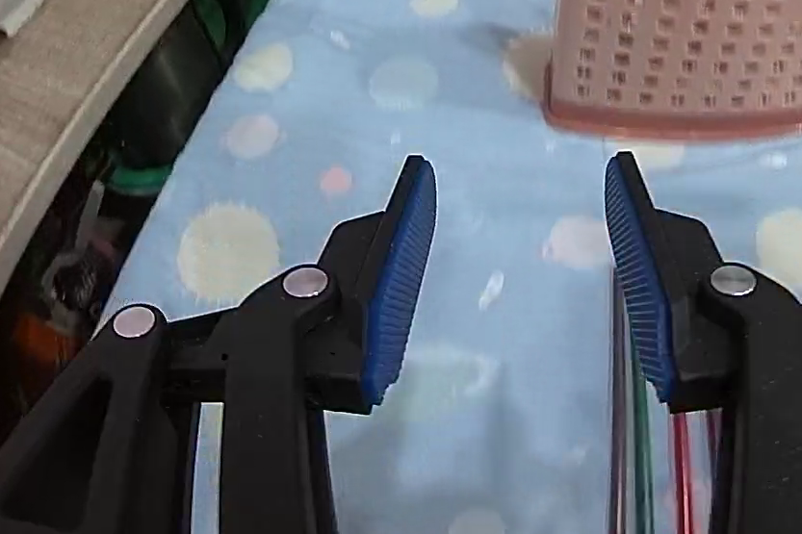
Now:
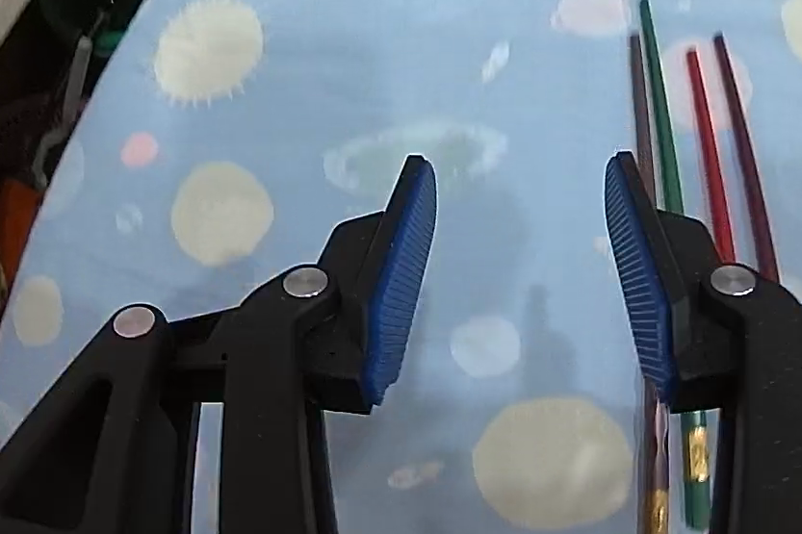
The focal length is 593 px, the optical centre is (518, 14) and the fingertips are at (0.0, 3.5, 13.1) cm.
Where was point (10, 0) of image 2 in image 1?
[39, 197]
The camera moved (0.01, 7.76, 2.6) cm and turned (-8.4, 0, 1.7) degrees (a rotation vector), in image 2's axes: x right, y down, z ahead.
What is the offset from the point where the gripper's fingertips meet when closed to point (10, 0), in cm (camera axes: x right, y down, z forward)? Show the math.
Match in image 1: (39, 197)
Lens distortion: too large to triangulate
Depth by eye ≈ 21.4 cm
Right of the camera ≈ -25.3 cm
Down from the camera ≈ -0.7 cm
Offset = (right, down, depth) - fingertips = (-25.3, -0.7, 21.4) - (0.0, 3.5, 13.1) = (-25.3, -4.2, 8.3) cm
Would the fingertips close on that exact spot? no
